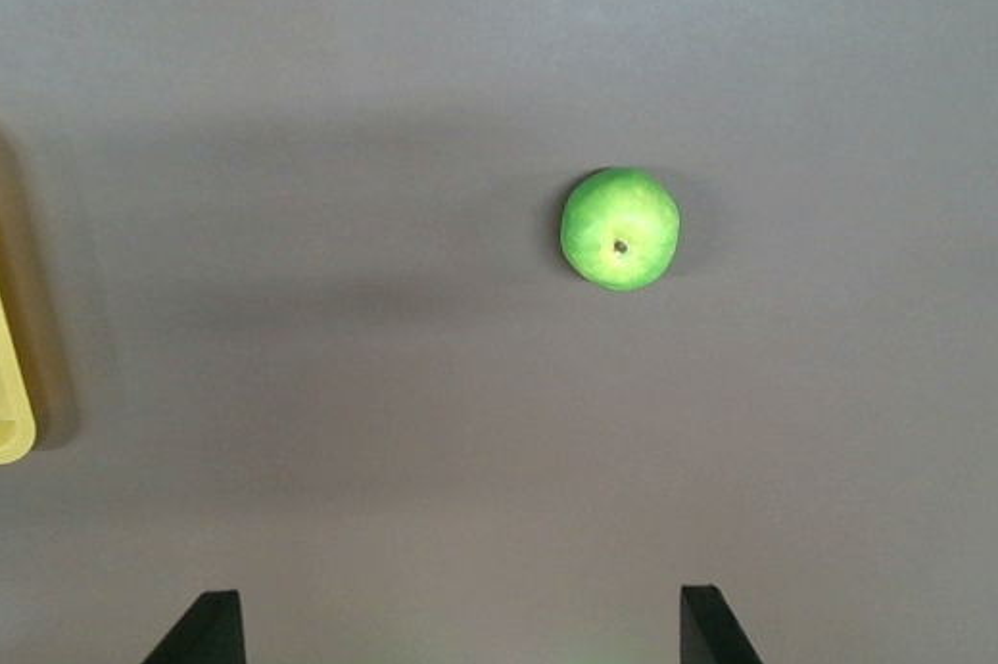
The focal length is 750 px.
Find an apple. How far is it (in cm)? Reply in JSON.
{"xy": [618, 217], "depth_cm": 46.9}
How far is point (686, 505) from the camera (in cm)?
62.3
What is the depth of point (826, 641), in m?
0.679
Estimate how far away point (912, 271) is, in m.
0.548
